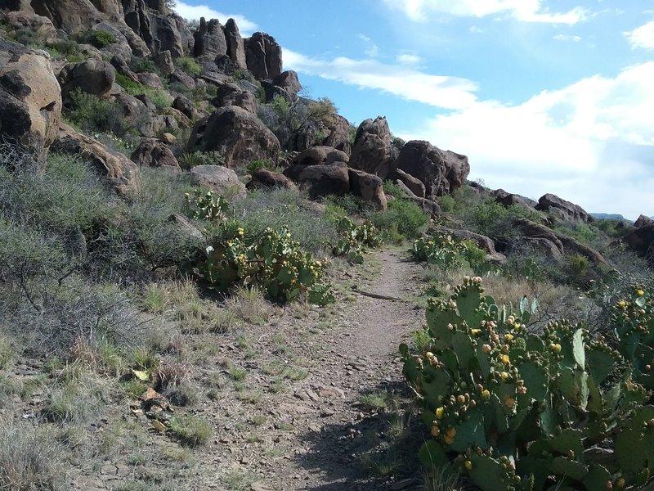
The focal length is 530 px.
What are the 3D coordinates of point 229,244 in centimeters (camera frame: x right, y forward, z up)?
(-145, 786, 2)

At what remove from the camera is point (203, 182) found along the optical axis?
585 inches

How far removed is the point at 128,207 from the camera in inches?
316

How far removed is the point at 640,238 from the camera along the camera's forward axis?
24.5m

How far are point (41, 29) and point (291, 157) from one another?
22066mm

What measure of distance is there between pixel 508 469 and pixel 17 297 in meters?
4.87

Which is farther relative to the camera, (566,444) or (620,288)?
(620,288)

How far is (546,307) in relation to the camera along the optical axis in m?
7.83

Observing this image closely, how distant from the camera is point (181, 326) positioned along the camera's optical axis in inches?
244

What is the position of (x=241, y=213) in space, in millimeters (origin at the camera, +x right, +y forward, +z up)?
(-1758, 10914, 664)

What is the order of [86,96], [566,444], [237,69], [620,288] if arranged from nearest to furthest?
[566,444] < [620,288] < [86,96] < [237,69]

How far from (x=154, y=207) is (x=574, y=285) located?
11.2 meters

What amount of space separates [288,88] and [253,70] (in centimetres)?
1196

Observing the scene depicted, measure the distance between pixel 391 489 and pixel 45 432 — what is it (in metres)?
2.34

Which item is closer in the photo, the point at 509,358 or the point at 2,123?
the point at 509,358

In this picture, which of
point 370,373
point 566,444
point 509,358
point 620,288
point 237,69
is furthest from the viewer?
point 237,69

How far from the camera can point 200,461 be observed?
376 centimetres

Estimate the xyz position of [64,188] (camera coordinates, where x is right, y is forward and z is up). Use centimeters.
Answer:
(-348, 705, 76)

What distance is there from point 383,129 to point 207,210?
20.6m

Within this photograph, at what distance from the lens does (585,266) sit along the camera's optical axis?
15977mm

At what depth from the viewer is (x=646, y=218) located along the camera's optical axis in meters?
28.0

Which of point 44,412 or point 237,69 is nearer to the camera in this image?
point 44,412

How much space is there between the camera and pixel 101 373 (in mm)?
4598
